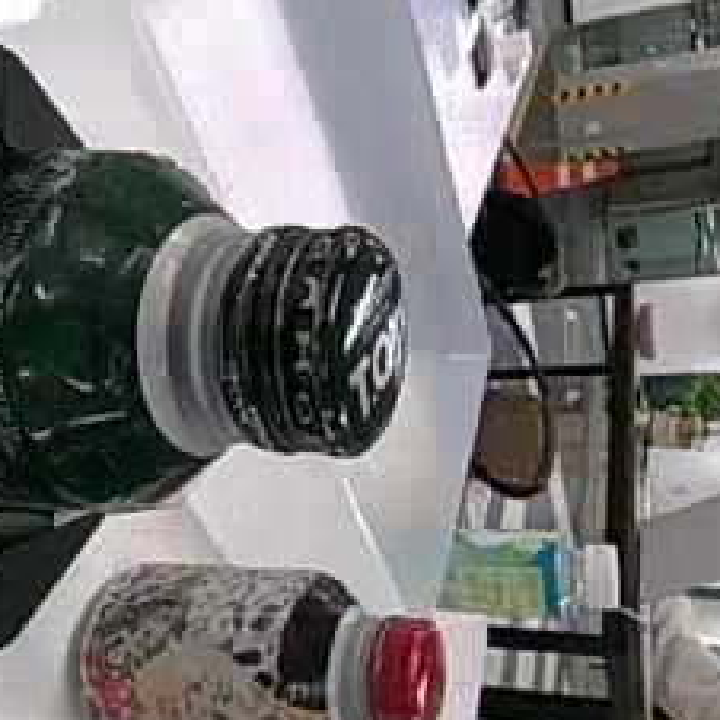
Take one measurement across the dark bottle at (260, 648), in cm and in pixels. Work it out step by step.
Physical size ≈ 13.6 cm
Edge pixels: (78, 648), (444, 648)
Apparent size = 444 − 78 = 366 px
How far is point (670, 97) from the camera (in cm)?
749.5
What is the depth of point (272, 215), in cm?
41.6
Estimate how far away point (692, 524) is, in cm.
136.5
